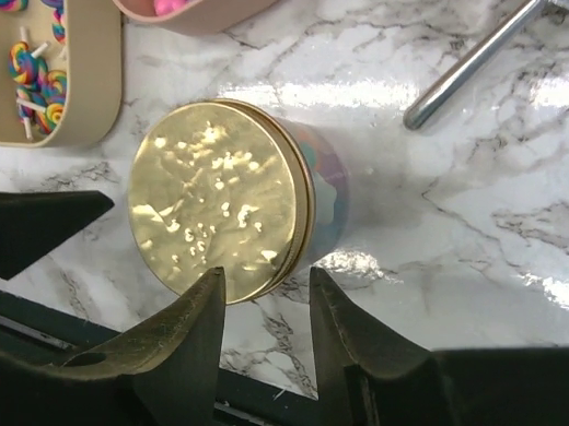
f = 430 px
- Looking at this photo, what's the depth of the metal spoon @ (478, 51)? No need to be exact.
- 162mm or so.
- Looking at this photo, what's the depth of point (360, 154)? No need to be exact.
- Maybe 210mm.
- What distance is there between point (360, 154) and the metal spoon @ (478, 51)? No need to be exact.
- approx 68mm
- Along the optical axis, what's the offset from point (486, 409) to point (464, 54)? No need to be exact.
- It's 154mm deeper.
- Estimate depth: point (394, 262). No need to be exact.
- Somewhere near 209mm.
- Depth reading at point (38, 154)? No need to be exact.
- Depth: 315mm.
- Next, the distance between point (38, 154) and point (394, 262). No need to be exact.
- Looks like 267mm.
- Is point (499, 115) farther from the camera than point (276, 334), or is it the other way around?
- point (276, 334)
